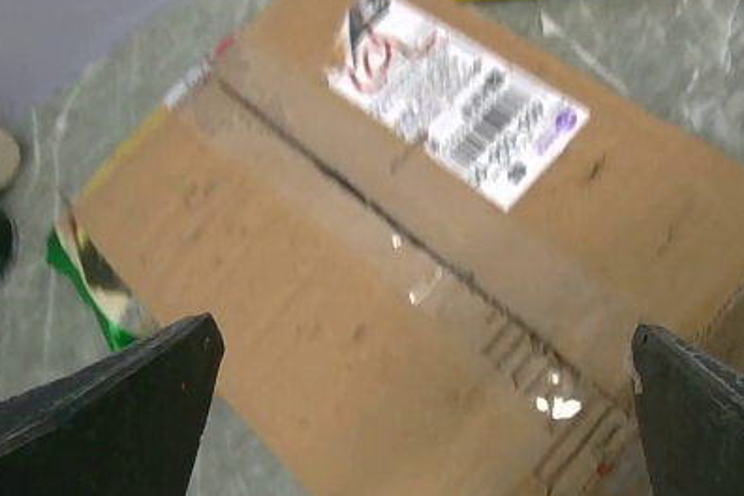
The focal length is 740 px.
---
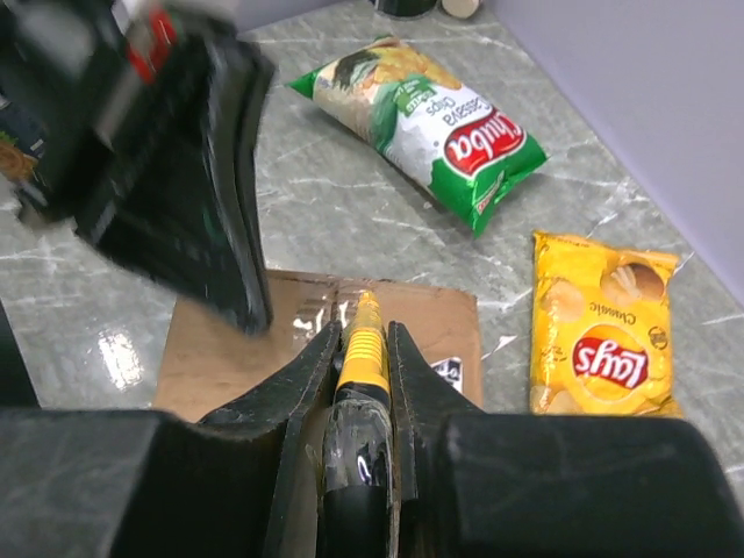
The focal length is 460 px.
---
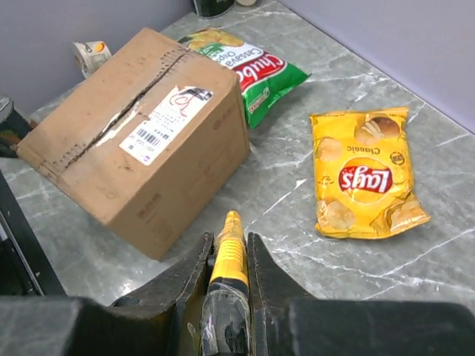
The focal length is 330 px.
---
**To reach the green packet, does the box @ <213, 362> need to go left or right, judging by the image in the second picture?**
right

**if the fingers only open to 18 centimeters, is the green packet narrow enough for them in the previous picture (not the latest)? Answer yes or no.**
yes

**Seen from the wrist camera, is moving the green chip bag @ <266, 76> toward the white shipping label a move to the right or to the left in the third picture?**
left

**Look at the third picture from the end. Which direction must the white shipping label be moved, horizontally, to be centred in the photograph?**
left

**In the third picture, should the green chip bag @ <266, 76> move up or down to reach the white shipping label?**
down

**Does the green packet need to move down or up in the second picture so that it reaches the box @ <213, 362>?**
down

